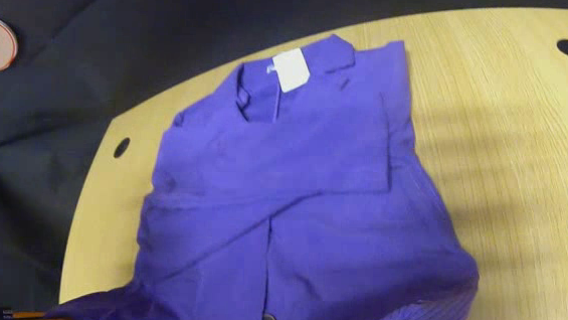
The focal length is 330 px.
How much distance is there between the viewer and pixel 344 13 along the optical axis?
480mm

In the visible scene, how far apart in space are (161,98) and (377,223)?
597mm

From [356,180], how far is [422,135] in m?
0.10

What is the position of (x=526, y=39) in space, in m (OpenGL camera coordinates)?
(0.325, 0.224, -0.343)

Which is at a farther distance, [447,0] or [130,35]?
[130,35]

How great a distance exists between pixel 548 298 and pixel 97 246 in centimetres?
65.7

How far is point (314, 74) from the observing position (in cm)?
45.5

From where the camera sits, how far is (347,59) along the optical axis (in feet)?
1.44

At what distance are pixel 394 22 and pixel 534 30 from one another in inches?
8.89

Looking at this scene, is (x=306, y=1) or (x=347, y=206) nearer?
(x=347, y=206)

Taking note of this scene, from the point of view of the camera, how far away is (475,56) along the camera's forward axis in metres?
0.36

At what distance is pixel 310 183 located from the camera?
0.32m

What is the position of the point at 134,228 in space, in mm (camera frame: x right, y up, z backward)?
(-245, -109, -469)

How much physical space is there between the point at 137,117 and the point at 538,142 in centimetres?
74.9

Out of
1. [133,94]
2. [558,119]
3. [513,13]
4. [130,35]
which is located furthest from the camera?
[133,94]

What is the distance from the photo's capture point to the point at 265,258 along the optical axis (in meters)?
0.30

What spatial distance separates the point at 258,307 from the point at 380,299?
0.12 m

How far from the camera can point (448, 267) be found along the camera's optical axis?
220mm

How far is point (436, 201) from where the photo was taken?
258 mm

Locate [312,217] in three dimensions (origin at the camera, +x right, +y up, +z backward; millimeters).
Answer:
(26, -62, -302)

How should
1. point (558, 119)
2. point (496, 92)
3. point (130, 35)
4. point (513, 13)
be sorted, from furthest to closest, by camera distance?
1. point (130, 35)
2. point (513, 13)
3. point (496, 92)
4. point (558, 119)

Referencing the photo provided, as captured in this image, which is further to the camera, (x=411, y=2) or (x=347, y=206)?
(x=411, y=2)

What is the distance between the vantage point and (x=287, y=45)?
0.56m
